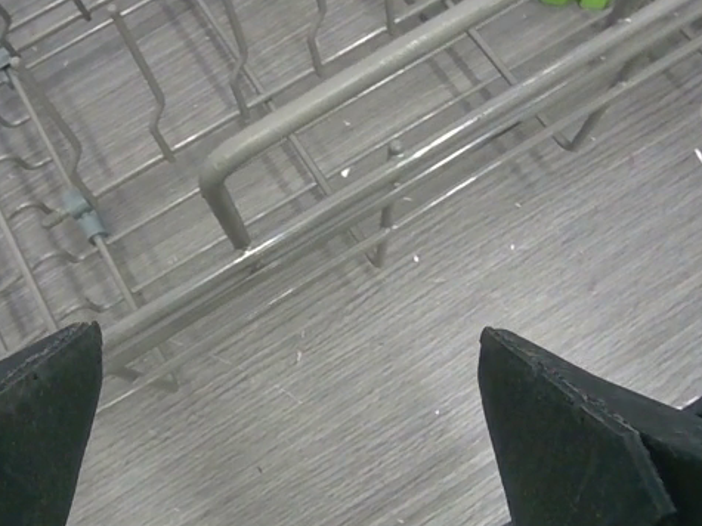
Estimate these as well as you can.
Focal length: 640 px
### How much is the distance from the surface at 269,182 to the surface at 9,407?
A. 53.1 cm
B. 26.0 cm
B

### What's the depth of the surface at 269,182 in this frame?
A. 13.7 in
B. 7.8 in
A

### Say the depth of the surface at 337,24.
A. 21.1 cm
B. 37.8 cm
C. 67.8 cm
B

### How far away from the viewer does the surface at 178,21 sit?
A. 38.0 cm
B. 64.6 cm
A

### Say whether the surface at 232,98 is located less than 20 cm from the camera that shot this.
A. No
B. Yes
A

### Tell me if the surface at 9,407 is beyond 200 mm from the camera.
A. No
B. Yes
A

